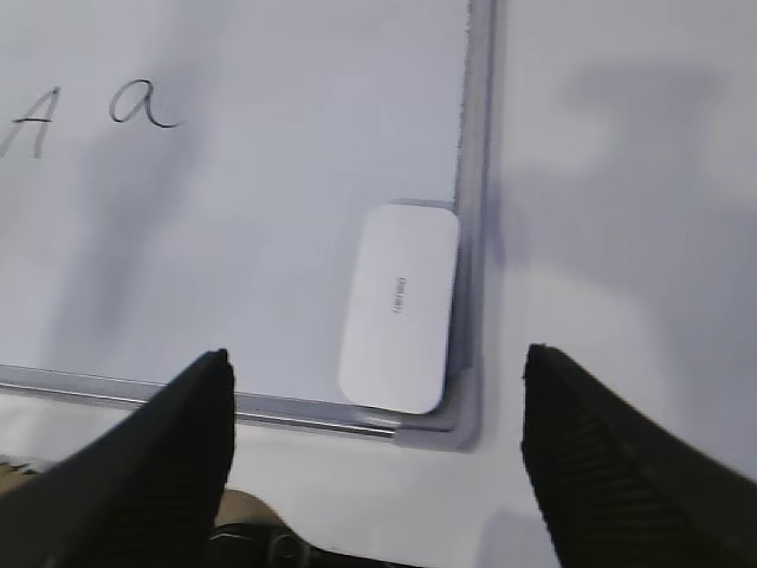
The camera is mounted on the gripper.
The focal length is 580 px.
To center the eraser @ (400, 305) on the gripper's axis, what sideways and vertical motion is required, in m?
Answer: right by 0.018 metres; down by 0.089 metres
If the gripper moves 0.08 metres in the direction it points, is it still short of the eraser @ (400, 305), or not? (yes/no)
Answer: yes
